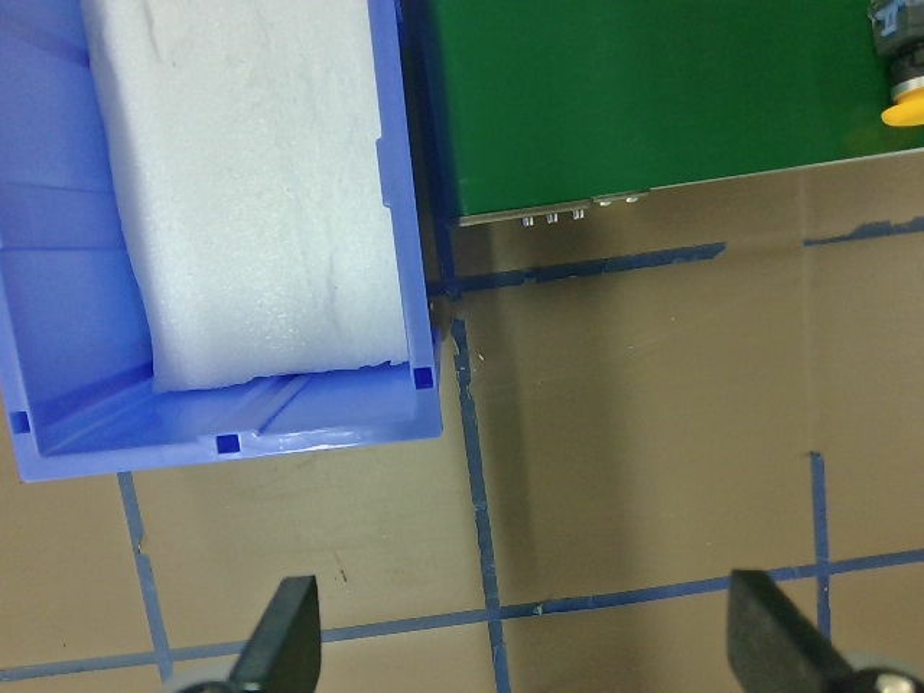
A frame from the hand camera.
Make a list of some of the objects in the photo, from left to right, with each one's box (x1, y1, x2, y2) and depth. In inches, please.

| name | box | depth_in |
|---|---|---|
| blue plastic bin | [0, 0, 442, 481] | 13.8 |
| white foam sheet | [82, 0, 407, 390] | 15.5 |
| green board | [406, 0, 924, 215] | 14.0 |

